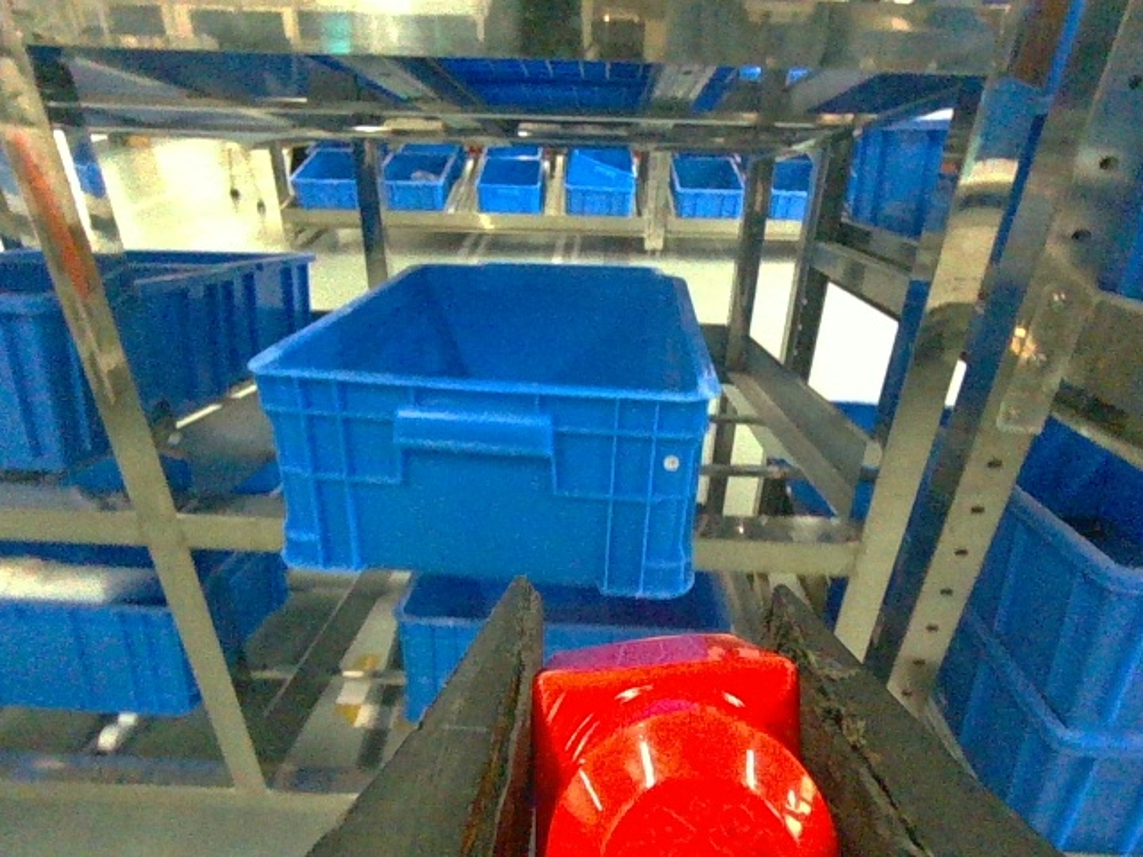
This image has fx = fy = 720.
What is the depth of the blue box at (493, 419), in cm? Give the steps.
Actual span: about 30.6 cm
Opposite edges: (261, 399), (703, 437)
Apparent span = sqrt((703 - 261)^2 + (437 - 399)^2) = 444 px
Depth = focal length * actual span / apparent span = 720 * 30.6 / 444 = 49.6 cm
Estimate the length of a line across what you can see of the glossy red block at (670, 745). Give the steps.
Actual span: about 2.8 cm
Opposite edges: (536, 745), (799, 745)
Apparent span = 799 - 536 = 263 px
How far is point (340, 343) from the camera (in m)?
0.618
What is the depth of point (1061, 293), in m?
0.533
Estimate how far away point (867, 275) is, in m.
0.985
